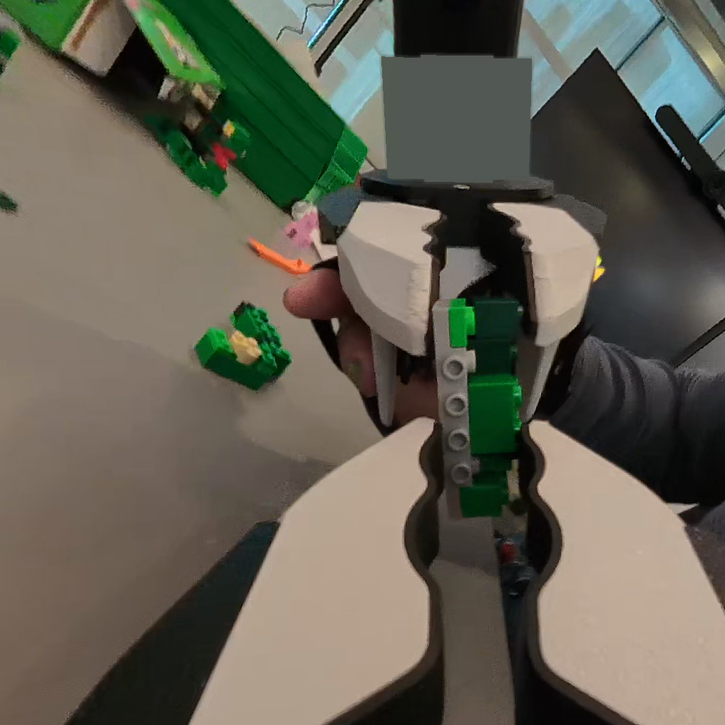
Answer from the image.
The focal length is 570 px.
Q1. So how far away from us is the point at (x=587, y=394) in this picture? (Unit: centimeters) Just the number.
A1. 34

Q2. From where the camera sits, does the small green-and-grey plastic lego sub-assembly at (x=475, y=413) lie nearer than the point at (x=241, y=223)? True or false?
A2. true

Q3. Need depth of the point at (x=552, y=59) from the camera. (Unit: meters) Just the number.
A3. 4.16

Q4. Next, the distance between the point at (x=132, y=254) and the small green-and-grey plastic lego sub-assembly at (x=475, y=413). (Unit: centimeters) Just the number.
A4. 28

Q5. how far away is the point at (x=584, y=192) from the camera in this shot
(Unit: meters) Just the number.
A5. 2.93

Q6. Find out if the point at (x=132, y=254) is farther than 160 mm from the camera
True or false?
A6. true

